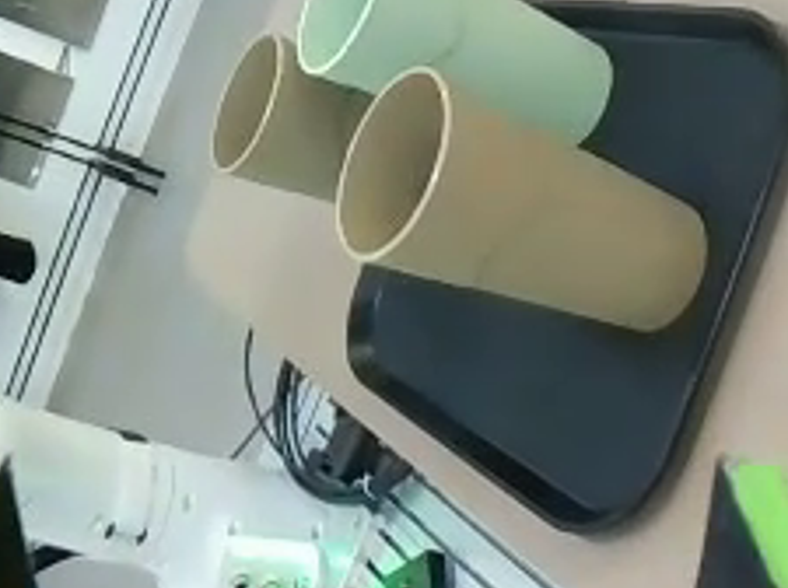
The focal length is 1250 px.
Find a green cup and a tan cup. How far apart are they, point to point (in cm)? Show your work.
Green cup: pixel (397, 12), depth ≈ 61.2 cm
Tan cup: pixel (467, 197), depth ≈ 49.9 cm
Gap in the image plane ≈ 8.8 cm
Depth gap = 61.2 − 49.9 = 11.3 cm
Straight-line distance = √(gap in the image plane² + depth gap²) = √(8.8² + 11.3²) = 14.3 cm
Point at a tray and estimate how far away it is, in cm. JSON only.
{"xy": [576, 407], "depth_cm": 61.4}
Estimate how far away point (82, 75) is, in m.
4.560
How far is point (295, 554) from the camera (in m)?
1.031
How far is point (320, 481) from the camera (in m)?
1.044
